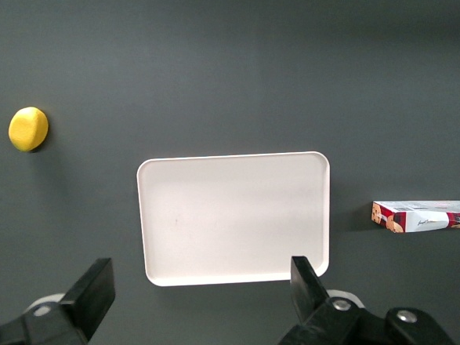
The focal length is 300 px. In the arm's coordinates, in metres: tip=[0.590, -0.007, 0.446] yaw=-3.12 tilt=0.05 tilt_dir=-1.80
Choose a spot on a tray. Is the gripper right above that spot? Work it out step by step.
Tray: pixel (233, 218)
Spot straight below the gripper: (212, 162)
Error right in the picture ~ 0.040 m
Error up in the picture ~ -0.112 m
Picture right, in the arm's axes = (cos(yaw), sin(yaw)) = (cos(-3.12), sin(-3.12)) = (-1.000, -0.022)
Picture up, in the arm's axes = (-sin(yaw), cos(yaw)) = (0.022, -1.000)
Move = error right * picture right + error up * picture up = 0.040 * (-1.000, -0.022) + (-0.112) * (0.022, -1.000) = (-0.042, 0.111) m
New position = tip + move = (0.590, -0.007) + (-0.042, 0.111) = (0.548, 0.104) m
Length of the move = sqrt((-0.042)**2 + 0.111**2) = 0.119 m
Lined up (within 0.02 m)? 0.119 >= 0.02, so no
